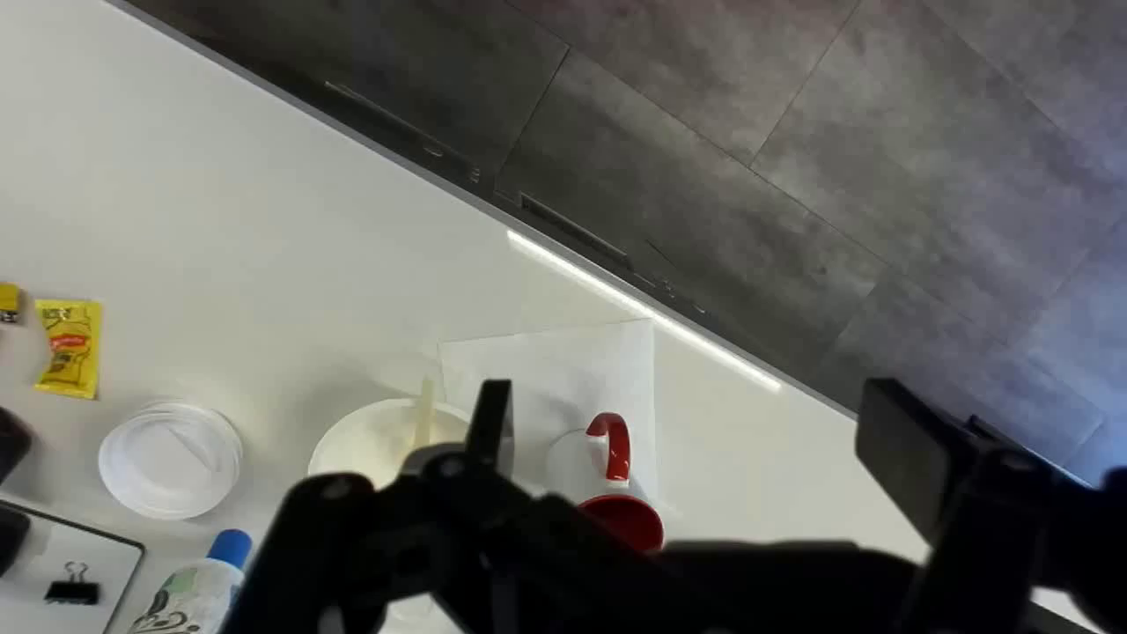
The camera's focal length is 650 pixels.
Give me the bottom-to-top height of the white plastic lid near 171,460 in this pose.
2 cm
